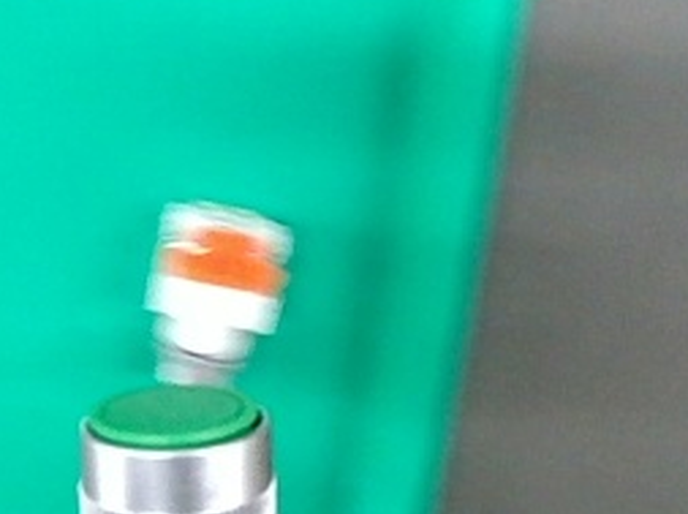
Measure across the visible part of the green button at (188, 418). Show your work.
True span: about 2.4 cm
Edges: (91, 418), (259, 418)
Apparent span = 259 - 91 = 168 px
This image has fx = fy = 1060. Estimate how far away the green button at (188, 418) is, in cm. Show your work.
Depth = focal length * true span / apparent span = 1060 * 2.4 / 168 = 15.1 cm
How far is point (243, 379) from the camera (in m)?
0.406
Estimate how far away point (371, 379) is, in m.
0.402
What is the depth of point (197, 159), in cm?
37.1
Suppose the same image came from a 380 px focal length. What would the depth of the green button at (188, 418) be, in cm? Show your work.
Depth = focal length * true span / apparent span = 380 * 2.4 / 168 = 5.4 cm
